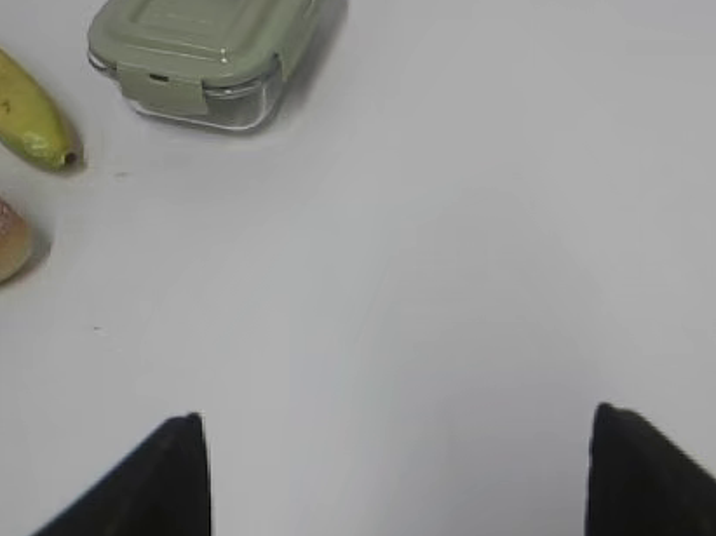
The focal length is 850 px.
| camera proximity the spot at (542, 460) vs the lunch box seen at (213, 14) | The spot at (542, 460). |
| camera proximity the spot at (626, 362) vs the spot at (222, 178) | The spot at (626, 362). |
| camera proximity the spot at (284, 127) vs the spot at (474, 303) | The spot at (474, 303). |
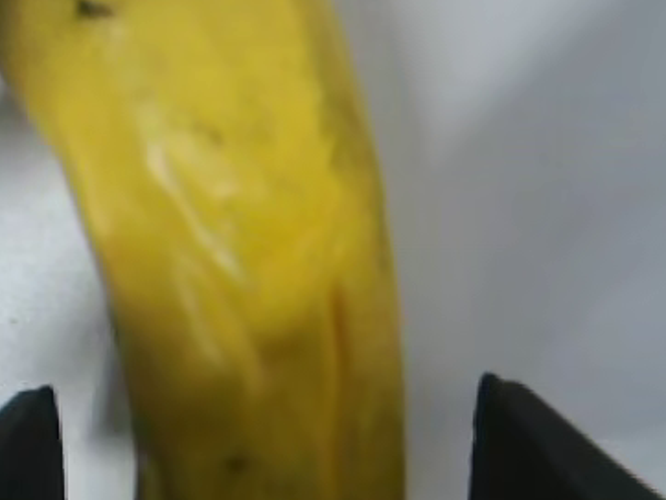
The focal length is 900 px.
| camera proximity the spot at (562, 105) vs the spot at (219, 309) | The spot at (219, 309). |
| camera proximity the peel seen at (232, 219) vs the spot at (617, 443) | The peel seen at (232, 219). |
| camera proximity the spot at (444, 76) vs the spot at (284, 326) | The spot at (284, 326). |
